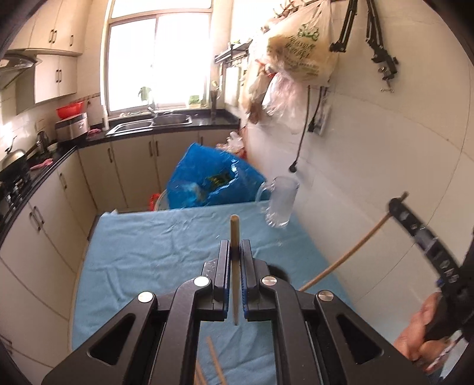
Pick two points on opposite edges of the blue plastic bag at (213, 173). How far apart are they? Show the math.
True span ≈ 39.7 cm
Endpoints: (171, 177), (256, 170)
Span in pixels = √((256 − 171)² + (177 − 170)²) = 85 px
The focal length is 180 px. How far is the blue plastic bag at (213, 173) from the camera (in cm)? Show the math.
Distance from the camera = focal length × true span ÷ span in pixels = 180 × 39.7 ÷ 85 = 84.1 cm
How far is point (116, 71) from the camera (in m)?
1.270
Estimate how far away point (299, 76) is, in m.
0.460
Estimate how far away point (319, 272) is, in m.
0.445
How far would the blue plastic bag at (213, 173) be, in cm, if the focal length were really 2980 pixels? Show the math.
Distance from the camera = focal length × true span ÷ span in pixels = 2980 × 39.7 ÷ 85 = 1391.8 cm
